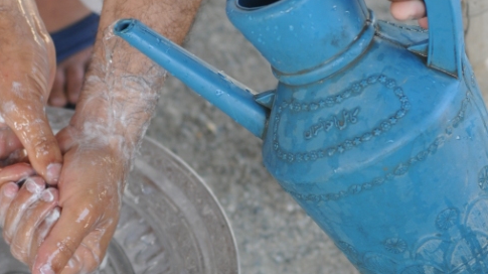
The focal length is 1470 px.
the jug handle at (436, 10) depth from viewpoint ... 1.116 metres
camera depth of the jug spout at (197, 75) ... 1.176 metres
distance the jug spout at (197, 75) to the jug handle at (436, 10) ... 0.194 metres
